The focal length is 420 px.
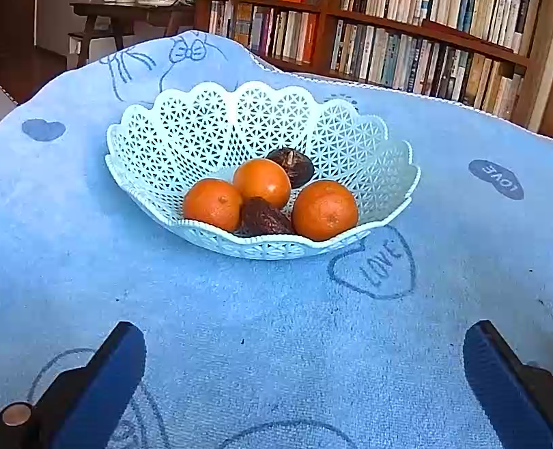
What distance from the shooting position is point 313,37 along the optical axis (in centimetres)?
161.0

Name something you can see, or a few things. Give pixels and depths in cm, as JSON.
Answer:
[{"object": "pale green lattice basket", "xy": [265, 168], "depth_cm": 28.5}, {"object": "blue towel", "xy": [237, 345], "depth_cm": 20.2}]

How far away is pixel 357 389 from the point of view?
0.188 meters

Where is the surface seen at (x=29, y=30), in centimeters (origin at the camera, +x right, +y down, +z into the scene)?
(-318.4, -242.2, 426.4)

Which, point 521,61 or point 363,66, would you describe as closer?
point 521,61

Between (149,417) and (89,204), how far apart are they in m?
0.159

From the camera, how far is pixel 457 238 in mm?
302

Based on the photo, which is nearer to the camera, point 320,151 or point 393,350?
point 393,350

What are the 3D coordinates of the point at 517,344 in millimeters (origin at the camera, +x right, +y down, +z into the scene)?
(144, 74, 217)

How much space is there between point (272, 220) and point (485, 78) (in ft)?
4.147

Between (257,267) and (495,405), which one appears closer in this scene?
(495,405)

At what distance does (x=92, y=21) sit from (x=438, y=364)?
3150 millimetres

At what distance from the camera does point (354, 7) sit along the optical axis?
4.748 feet

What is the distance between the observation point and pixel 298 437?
16.2 cm

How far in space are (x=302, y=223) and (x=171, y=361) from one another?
10.8 cm

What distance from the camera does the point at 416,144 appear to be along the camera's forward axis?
0.448 meters

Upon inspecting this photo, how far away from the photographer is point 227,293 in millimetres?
233

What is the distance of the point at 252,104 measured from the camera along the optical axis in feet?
1.212
